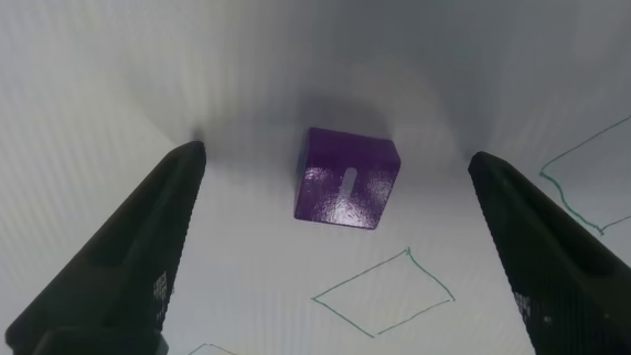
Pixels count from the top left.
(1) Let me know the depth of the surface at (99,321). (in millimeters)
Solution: Around 65 mm
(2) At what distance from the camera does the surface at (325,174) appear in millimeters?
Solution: Around 114 mm
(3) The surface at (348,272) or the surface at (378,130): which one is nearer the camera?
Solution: The surface at (378,130)
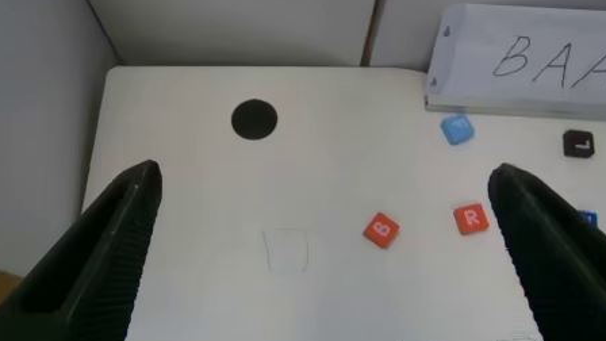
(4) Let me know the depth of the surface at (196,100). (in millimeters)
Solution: Around 569 mm
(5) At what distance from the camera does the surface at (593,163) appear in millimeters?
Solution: Around 553 mm
